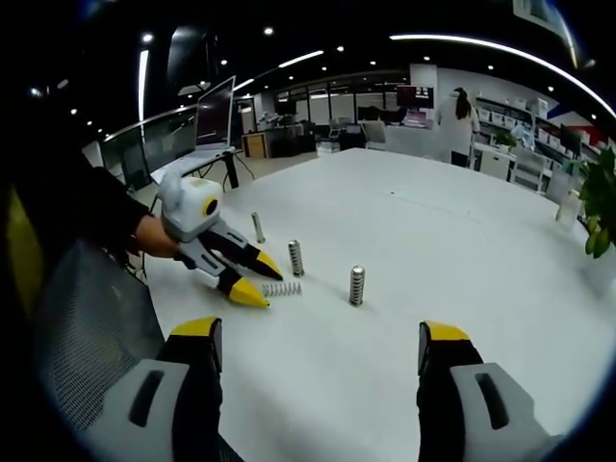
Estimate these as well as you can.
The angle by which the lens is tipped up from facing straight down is 59°.
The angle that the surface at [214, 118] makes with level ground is 78°.
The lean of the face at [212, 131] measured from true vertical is 13°.
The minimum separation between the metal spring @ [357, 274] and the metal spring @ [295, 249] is 3 inches.
